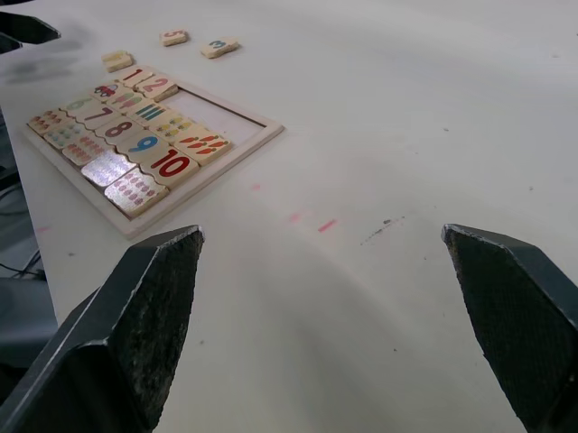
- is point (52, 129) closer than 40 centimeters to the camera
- yes
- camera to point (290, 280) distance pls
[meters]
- 0.167 meters
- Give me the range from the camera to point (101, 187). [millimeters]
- 229 millimeters
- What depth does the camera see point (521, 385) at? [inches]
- 2.7 inches
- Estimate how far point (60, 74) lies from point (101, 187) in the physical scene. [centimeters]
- 23.6 centimeters
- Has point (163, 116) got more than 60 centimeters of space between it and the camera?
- no
